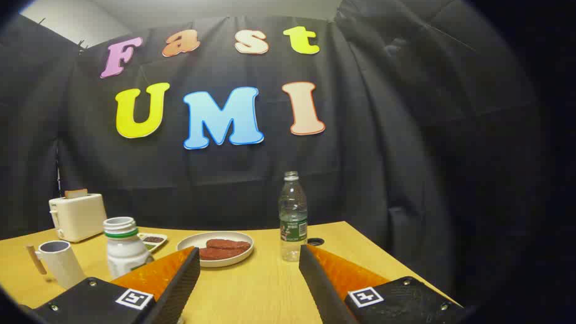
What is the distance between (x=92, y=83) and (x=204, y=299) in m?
1.475

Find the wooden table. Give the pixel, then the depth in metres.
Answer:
[247,316], 0.205 metres

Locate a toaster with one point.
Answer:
(77,214)

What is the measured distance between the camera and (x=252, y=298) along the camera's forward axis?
256mm

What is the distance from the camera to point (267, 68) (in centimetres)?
89.0

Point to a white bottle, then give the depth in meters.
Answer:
[125, 247], 0.132 meters

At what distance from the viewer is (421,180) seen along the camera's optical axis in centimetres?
71.6

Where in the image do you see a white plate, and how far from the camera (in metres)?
[227, 262], 0.366 metres

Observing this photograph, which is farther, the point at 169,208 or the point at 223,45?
the point at 223,45

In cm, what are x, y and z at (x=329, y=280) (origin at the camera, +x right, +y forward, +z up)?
(2.6, 9.3, -7.3)

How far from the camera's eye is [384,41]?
2.722ft

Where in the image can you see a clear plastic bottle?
(292, 217)

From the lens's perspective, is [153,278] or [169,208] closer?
[153,278]

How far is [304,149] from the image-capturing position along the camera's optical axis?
2.839 feet

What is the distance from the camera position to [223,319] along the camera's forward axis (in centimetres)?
19.2

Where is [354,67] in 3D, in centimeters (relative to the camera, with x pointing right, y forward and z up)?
(35.1, 88.3, 53.6)

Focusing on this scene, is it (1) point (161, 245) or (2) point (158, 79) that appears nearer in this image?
(1) point (161, 245)

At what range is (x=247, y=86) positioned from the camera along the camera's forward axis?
863 mm

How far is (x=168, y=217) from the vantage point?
2.461 feet

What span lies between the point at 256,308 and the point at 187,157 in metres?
0.738

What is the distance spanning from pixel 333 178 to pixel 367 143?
0.228 m

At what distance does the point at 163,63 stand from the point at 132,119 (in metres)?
0.393

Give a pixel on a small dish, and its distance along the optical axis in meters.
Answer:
(152, 240), 0.459 meters
